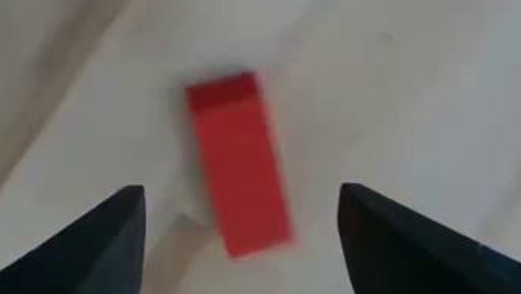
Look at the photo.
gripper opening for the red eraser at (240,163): 2.2 cm.
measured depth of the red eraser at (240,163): 13.8 cm.
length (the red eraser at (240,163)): 5.1 cm.
